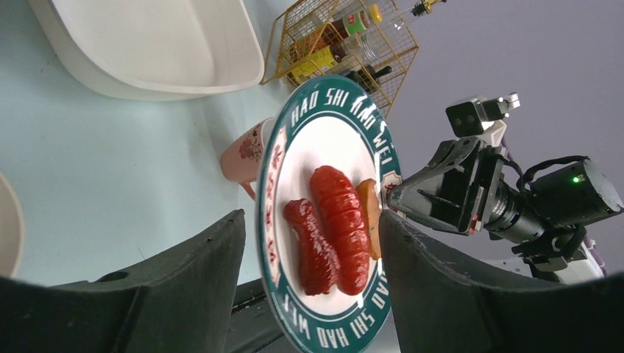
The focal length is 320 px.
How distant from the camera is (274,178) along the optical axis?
177mm

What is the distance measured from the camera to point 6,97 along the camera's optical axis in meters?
0.292

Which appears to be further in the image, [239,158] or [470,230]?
[239,158]

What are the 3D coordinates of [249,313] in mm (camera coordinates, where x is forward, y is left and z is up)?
(437, 91, -190)

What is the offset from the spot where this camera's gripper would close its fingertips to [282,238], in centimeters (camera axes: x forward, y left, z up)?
(4.0, 1.7, -1.8)

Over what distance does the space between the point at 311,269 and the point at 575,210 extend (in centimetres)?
29.3

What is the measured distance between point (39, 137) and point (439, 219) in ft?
1.318

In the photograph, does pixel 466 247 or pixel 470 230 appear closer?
pixel 470 230

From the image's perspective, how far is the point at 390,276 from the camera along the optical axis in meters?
0.125

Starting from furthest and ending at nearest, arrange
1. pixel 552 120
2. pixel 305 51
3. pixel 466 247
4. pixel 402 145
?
pixel 402 145
pixel 466 247
pixel 552 120
pixel 305 51

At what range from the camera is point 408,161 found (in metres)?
0.926

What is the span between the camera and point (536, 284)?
6.2 cm

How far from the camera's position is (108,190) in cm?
33.9

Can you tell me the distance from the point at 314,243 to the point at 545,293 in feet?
0.513

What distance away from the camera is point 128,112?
15.05 inches

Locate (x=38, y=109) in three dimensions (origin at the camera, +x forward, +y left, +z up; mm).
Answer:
(309, 272, 67)

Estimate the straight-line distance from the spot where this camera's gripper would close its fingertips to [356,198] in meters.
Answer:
0.078

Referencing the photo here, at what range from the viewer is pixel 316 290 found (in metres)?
0.194

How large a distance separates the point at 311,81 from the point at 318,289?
5.11 inches

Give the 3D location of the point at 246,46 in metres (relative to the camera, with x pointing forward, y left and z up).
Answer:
(0.501, 0.107, 0.207)

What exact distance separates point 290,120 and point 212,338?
12.3 centimetres

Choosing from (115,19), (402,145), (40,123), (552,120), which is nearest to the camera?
(40,123)

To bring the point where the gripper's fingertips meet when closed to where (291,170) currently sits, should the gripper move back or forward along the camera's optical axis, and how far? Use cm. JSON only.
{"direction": "forward", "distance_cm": 5.1}

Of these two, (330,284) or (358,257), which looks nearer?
(330,284)

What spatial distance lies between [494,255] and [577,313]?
882 millimetres

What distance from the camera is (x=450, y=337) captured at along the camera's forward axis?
0.233 ft

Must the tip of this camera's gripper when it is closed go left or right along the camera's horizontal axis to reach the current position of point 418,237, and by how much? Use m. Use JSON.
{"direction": "right", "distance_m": 0.037}
